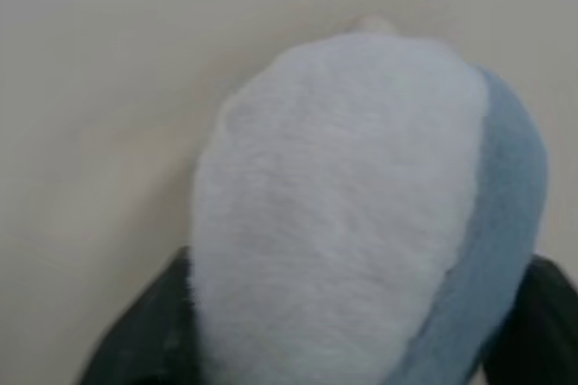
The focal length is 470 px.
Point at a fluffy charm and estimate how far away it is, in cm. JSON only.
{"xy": [371, 176], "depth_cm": 6.4}
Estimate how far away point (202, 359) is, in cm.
6.7
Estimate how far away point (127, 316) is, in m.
0.066
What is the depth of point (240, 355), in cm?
6.4
